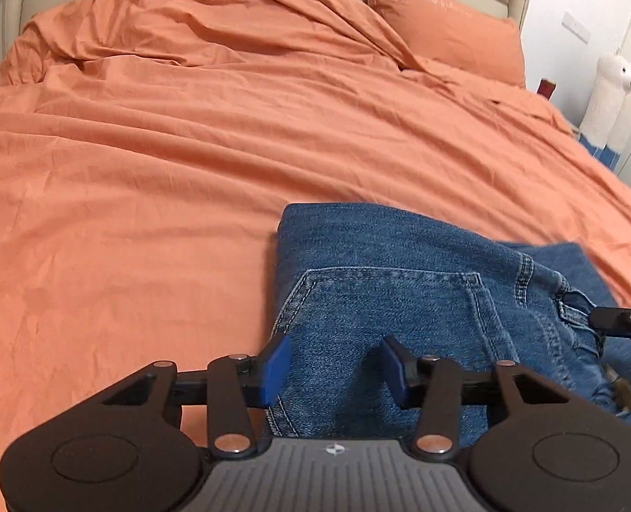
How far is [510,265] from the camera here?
0.199 m

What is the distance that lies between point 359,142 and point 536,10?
161.2 centimetres

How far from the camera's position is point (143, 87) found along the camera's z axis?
40.3cm

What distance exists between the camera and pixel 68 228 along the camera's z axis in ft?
0.709

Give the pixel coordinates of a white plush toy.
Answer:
[610, 96]

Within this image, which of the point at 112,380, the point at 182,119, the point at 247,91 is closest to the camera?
the point at 112,380

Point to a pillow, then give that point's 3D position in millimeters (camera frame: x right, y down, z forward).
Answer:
(448,32), at (383, -669, 802)

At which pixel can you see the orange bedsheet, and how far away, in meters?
(194,161), 0.298 meters

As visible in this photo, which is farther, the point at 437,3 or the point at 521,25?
the point at 521,25

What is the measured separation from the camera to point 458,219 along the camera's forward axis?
1.063 feet

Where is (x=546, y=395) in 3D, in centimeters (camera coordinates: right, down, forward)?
(6.2, 3.8, 7.1)

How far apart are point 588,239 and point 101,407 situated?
0.530 metres

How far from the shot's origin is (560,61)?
129.4 centimetres

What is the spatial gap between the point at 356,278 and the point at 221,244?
113 millimetres

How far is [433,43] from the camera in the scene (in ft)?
2.643

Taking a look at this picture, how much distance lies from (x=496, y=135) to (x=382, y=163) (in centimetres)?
34.4

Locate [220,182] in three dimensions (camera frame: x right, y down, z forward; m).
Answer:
(-0.082, -0.063, 0.282)

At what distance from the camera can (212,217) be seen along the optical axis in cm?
26.2

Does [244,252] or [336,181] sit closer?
[244,252]

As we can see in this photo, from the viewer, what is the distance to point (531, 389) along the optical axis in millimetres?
77
